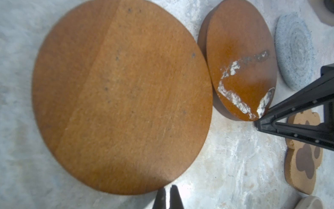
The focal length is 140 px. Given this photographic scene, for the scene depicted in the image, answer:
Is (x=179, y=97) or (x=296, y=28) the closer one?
(x=179, y=97)

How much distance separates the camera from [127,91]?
0.082 meters

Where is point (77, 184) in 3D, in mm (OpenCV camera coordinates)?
(-49, 41, 76)

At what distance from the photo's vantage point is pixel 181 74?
0.333 ft

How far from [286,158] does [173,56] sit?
0.662 feet

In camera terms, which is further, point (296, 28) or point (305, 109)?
point (296, 28)

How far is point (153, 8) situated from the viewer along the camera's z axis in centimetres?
9.4

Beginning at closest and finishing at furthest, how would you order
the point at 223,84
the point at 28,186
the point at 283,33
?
the point at 28,186 < the point at 223,84 < the point at 283,33

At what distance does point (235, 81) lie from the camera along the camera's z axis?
0.425ft

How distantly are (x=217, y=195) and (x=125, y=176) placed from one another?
92mm

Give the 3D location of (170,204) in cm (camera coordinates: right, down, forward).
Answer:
(0.2, 5.0, 7.4)

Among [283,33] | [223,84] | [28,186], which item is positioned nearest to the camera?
[28,186]

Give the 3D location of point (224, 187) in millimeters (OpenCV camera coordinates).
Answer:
(53, 72, 130)

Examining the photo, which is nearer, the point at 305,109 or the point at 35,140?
the point at 35,140

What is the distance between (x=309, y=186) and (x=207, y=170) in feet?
0.670

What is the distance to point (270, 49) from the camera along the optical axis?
0.531 feet

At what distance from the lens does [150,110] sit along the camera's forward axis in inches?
3.47

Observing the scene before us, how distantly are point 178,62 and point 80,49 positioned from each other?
59mm

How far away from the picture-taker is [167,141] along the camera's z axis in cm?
9.2

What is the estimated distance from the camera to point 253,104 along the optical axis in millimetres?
140

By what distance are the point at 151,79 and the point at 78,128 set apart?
4.6 cm

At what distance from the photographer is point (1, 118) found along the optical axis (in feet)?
0.208

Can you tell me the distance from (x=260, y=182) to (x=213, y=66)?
13.5 cm
